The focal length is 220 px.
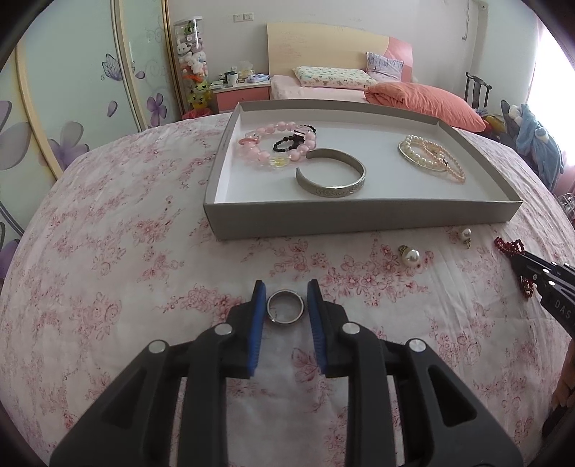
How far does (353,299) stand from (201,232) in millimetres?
118

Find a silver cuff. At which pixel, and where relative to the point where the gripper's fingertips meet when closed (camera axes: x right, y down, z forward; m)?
(331,176), offset (0.041, -0.088, 0.067)

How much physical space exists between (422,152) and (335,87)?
5.161 ft

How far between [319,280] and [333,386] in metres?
0.066

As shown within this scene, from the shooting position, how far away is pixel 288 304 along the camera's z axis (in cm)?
12.4

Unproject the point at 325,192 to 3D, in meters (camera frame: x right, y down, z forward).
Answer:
(0.032, -0.034, 0.177)

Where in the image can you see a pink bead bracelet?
(265, 154)

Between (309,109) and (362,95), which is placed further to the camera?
(362,95)

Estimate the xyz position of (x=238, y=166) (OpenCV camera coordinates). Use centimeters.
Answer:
(-4.8, -6.7, 20.8)

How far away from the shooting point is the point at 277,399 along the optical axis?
90 mm

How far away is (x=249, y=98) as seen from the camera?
156.3cm

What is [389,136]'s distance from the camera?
261 mm

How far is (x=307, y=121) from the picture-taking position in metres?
0.273

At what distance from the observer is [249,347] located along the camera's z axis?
7.0cm

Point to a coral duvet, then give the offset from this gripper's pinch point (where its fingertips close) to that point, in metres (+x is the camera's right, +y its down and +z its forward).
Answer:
(423,97), offset (0.753, -0.788, 0.730)

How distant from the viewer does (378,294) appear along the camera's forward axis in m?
0.127

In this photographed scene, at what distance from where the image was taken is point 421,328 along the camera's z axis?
110 millimetres

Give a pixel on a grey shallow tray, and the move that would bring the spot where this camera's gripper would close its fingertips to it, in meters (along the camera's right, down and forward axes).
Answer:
[359,219], offset (0.049, -0.045, 0.013)

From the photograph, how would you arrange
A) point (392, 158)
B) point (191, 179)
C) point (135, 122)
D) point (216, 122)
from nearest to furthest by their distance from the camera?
point (191, 179) → point (392, 158) → point (216, 122) → point (135, 122)

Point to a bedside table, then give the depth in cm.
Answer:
(240, 90), 149.6 cm

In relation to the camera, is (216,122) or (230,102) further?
(230,102)

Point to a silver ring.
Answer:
(287, 320)

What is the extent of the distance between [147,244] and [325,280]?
0.138 metres
